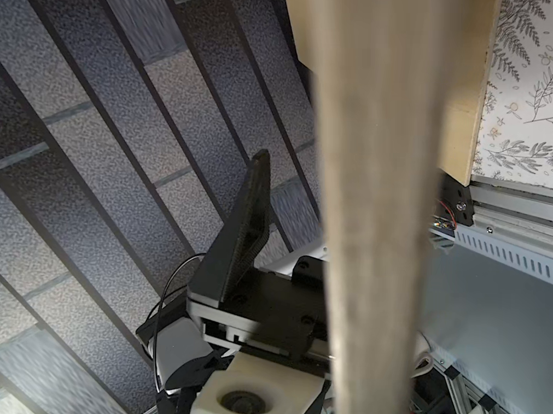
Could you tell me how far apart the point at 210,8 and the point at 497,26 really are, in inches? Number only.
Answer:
21.2
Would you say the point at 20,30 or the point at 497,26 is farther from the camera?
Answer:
point at 20,30
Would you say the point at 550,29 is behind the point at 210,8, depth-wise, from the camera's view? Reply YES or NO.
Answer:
NO
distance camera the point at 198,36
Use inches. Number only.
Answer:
28.3
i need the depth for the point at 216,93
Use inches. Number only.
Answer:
29.3
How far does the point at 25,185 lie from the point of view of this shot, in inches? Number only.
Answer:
27.2
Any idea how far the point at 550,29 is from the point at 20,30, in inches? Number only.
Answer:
28.0
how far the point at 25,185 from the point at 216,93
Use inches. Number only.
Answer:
13.0
